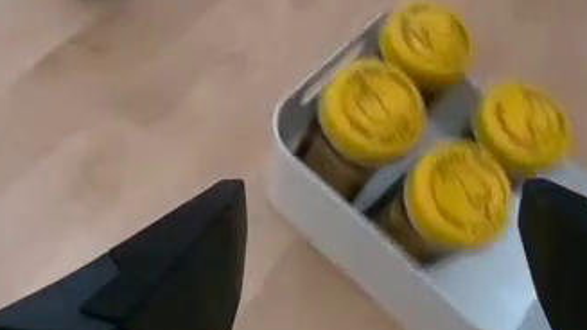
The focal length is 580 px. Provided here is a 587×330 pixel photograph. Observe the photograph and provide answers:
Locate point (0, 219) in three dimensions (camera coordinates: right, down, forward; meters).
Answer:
(-0.154, 0.028, 0.318)

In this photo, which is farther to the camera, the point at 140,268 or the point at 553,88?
the point at 553,88

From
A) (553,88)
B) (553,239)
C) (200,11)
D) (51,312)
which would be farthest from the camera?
(553,88)

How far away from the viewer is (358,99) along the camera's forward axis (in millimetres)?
260

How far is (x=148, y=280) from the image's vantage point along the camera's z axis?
7.0cm

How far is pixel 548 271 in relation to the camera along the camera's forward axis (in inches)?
3.68

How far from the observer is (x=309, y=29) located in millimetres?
410

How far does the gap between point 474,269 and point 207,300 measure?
0.309 meters

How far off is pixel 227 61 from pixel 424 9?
0.478 feet

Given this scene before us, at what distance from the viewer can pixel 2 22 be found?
1.178 ft

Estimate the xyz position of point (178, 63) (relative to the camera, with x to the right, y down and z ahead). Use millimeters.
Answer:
(-74, -66, 376)

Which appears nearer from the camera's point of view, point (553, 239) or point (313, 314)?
point (553, 239)

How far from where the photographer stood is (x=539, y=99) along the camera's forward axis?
0.933ft

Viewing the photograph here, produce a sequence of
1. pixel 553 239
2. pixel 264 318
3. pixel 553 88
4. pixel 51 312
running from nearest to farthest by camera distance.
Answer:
pixel 51 312
pixel 553 239
pixel 264 318
pixel 553 88

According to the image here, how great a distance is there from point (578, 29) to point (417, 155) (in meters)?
0.283

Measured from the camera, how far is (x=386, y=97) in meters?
0.263

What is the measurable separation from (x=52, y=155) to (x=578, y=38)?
1.345 feet

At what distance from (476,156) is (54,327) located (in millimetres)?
230

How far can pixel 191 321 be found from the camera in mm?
80

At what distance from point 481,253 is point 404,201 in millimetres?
130

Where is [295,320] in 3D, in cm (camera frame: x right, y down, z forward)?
(0.2, 8.5, 33.1)

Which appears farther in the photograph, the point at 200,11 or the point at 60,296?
the point at 200,11

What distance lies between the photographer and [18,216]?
32.0cm
